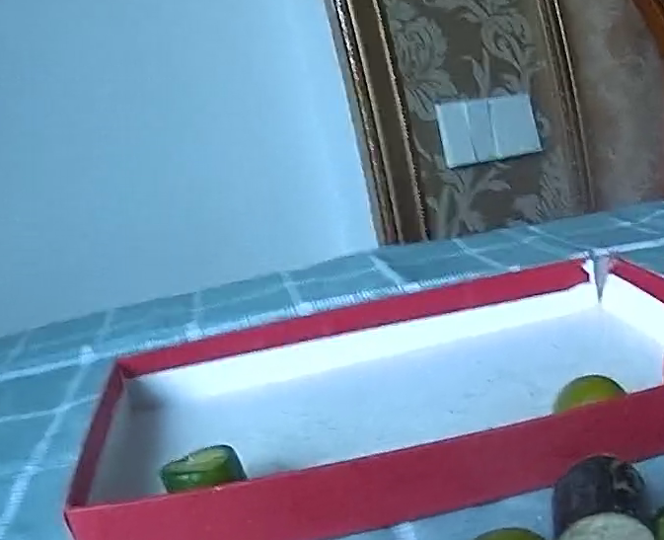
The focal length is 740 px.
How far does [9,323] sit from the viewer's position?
87.3 cm

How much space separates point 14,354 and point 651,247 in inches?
23.06

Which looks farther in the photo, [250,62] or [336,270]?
[250,62]

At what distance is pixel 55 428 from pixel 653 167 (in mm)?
1178

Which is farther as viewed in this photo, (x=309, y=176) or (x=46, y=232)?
(x=309, y=176)

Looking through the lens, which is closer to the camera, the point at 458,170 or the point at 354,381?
the point at 354,381

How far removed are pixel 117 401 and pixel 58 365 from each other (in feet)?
0.653

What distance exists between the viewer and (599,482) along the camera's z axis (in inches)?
8.38

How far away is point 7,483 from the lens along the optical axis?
35.5 cm

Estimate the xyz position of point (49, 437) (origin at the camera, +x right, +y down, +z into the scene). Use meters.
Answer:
(-0.169, 0.099, 0.411)

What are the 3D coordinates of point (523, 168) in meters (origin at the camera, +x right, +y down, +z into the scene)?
(0.288, -0.157, 1.074)

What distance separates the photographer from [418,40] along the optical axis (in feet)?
3.235

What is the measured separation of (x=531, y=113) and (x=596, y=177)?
0.724ft

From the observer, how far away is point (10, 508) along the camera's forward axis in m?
0.323

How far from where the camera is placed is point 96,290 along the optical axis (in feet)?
3.000

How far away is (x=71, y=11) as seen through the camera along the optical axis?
34.22 inches

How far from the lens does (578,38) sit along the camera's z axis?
1175mm
